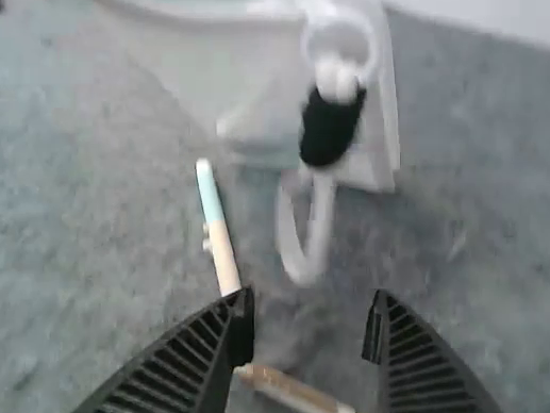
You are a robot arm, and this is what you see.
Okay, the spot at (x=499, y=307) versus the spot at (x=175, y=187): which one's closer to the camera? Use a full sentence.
Out of the spot at (x=499, y=307) and the spot at (x=175, y=187), closest to the camera is the spot at (x=499, y=307).
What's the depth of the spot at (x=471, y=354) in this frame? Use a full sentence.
In camera coordinates, the spot at (x=471, y=354) has a depth of 232 millimetres.
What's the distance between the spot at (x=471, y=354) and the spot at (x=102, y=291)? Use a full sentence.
The vector from the spot at (x=471, y=354) to the spot at (x=102, y=291) has a length of 204 millimetres.
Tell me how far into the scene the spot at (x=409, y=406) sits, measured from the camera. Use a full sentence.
The spot at (x=409, y=406) lies at roughly 84 millimetres from the camera.
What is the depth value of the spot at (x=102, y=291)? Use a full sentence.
From the lens, the spot at (x=102, y=291) is about 284 millimetres away.
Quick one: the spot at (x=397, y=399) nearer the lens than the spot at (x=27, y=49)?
yes
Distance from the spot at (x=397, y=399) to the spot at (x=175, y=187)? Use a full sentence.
The segment joining the spot at (x=175, y=187) and the spot at (x=397, y=399) has a length of 259 millimetres.
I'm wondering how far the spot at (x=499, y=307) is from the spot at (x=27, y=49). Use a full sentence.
The distance from the spot at (x=27, y=49) to the spot at (x=499, y=307) is 453 millimetres.
